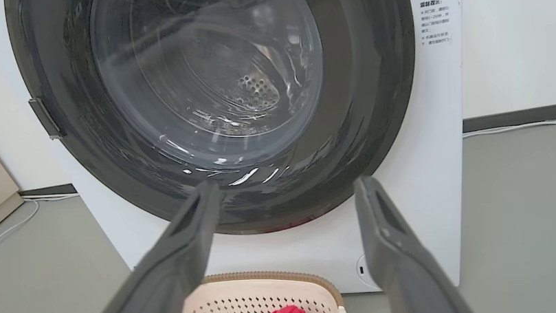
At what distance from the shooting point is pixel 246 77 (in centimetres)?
43.3

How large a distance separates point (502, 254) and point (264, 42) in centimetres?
56.7

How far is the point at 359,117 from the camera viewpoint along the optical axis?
1.173 feet

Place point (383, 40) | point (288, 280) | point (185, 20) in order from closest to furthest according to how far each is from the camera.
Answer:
point (383, 40)
point (185, 20)
point (288, 280)

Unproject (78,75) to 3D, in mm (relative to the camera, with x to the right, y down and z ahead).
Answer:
(-255, -103, 417)

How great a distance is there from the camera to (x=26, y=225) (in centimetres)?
112.6

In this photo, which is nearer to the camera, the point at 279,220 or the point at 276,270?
the point at 279,220

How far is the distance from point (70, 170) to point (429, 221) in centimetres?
54.7

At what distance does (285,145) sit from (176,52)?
0.188m

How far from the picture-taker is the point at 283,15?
36.3cm

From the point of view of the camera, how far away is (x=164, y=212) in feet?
1.626

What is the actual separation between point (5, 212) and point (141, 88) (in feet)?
3.729

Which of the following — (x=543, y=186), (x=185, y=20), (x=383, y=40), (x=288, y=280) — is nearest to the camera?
(x=383, y=40)

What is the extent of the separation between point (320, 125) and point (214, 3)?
19.1 cm

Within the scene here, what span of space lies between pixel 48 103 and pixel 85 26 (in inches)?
4.63

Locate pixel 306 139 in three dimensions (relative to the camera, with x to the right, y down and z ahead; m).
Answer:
(0.034, -0.019, 0.398)

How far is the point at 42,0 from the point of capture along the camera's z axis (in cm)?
35.9

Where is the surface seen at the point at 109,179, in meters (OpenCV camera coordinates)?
(-0.242, 0.034, 0.483)

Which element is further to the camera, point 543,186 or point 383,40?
point 543,186

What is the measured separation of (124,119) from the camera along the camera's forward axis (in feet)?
1.491

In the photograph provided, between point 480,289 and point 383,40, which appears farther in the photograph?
point 480,289

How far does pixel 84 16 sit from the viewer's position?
37.9 cm

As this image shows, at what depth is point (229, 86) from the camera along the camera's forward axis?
44.4 centimetres
